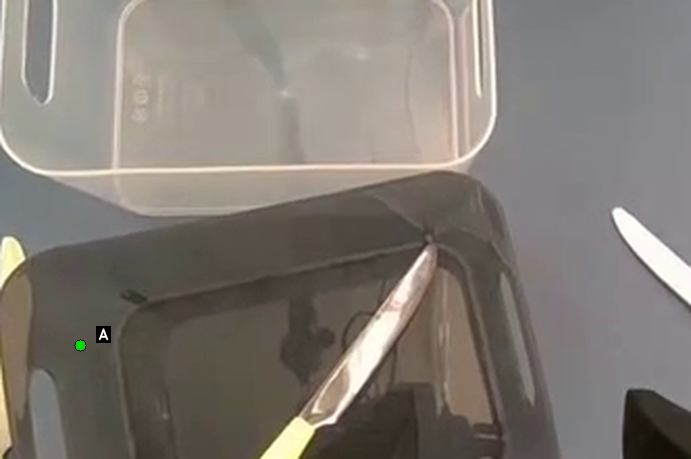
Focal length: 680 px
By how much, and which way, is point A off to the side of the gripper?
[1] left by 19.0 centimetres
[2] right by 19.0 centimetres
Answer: 1
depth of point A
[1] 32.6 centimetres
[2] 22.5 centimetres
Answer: 1
